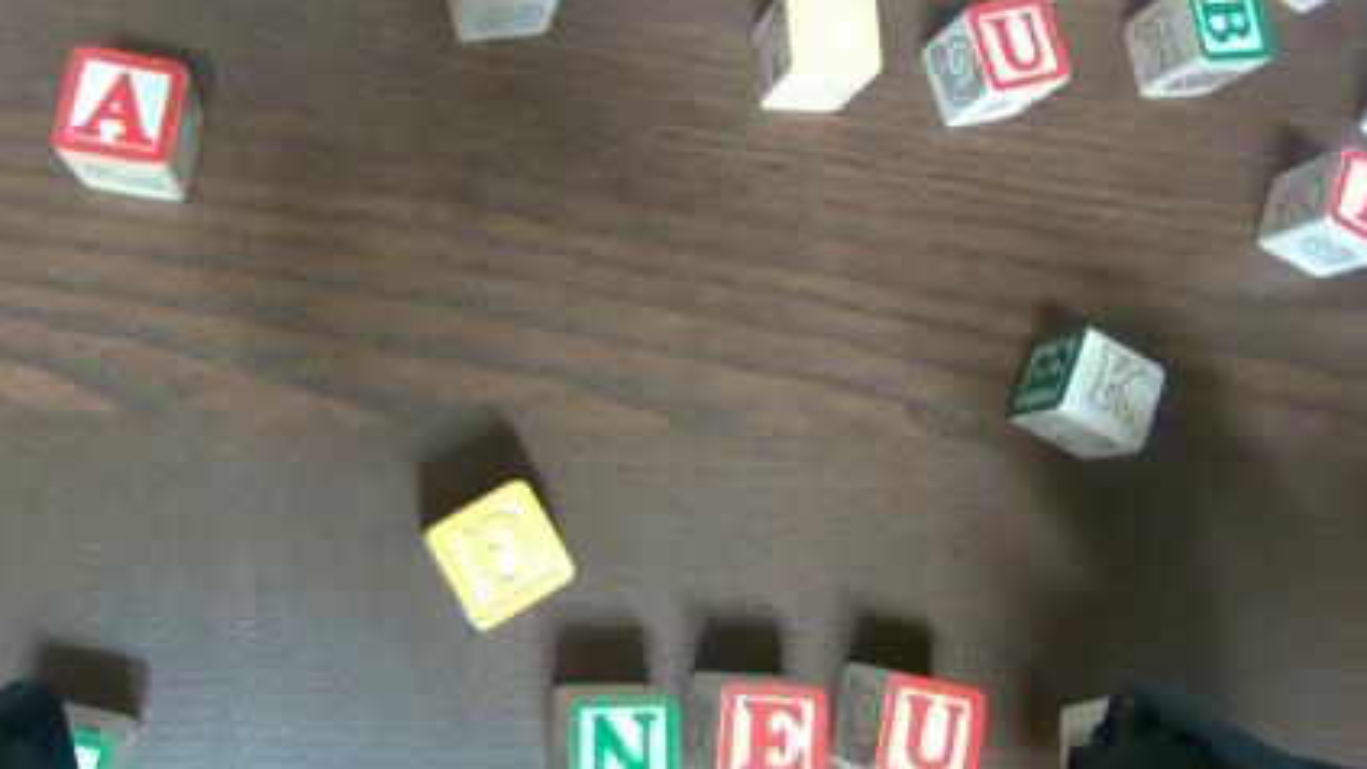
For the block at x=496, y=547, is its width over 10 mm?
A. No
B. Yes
B
